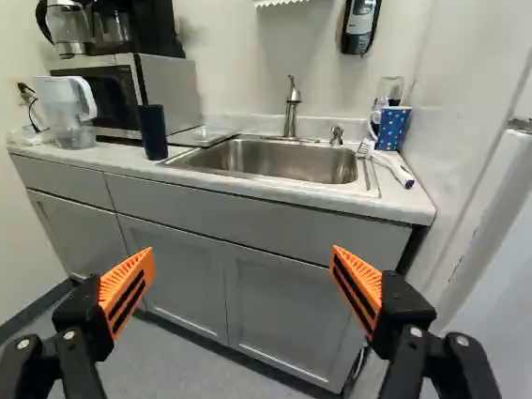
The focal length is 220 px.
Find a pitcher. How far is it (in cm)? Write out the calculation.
Position in the image: (65, 110)
Edges: (63, 77), (73, 148)
Span in pixels = √((73 − 63)² + (148 − 77)²) = 72 px
Physical span ≈ 24.8 cm
Distance from the camera = focal length × physical span ÷ span in pixels = 220 × 24.8 ÷ 72 = 75.8 cm
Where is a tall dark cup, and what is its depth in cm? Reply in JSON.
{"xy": [153, 131], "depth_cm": 71.4}
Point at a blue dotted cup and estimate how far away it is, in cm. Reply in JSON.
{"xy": [391, 128], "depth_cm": 74.4}
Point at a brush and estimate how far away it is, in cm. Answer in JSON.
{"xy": [389, 164], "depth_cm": 61.8}
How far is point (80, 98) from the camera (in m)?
0.783
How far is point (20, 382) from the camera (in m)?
0.084
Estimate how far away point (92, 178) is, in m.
0.791
